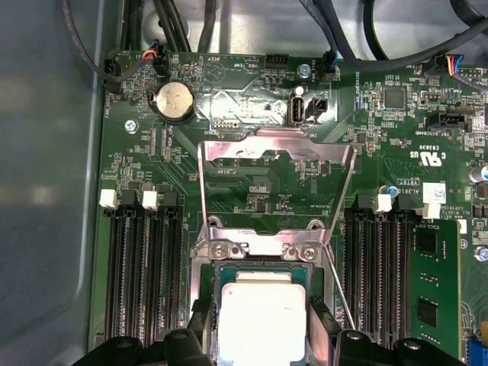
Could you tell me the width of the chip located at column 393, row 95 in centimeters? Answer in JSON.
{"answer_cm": 1.1}

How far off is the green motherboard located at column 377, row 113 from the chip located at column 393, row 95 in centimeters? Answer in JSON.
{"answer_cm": 1.4}

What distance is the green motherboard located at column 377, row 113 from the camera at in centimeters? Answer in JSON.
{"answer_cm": 16.9}

